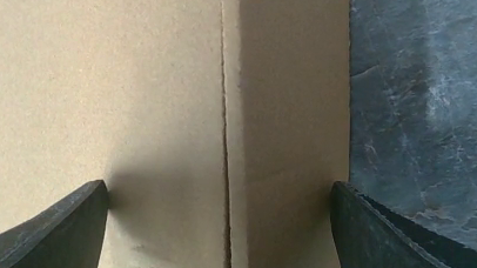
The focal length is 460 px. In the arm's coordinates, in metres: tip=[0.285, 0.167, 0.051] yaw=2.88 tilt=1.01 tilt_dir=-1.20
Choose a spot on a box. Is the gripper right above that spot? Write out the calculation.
Box: pixel (155, 52)
Spot straight below the gripper: (219, 191)
Offset right in the picture ≈ -0.002 m
Offset up in the picture ≈ 0.044 m
Picture right, in the arm's axes = (cos(yaw), sin(yaw)) = (cos(2.88), sin(2.88)) = (-0.966, 0.259)
Picture up, in the arm's axes = (-sin(yaw), cos(yaw)) = (-0.259, -0.966)
Move = offset right × picture right + offset up × picture up = -0.002 × (-0.966, 0.259) + 0.044 × (-0.259, -0.966) = (-0.009, -0.043) m
New position = tip + move = (0.285, 0.167) + (-0.009, -0.043) = (0.276, 0.124) m
Length of the move = √((-0.009)² + (-0.043)²) = 0.044 m
Lined up (within 0.02 m)? 0.044 ≥ 0.02, so no
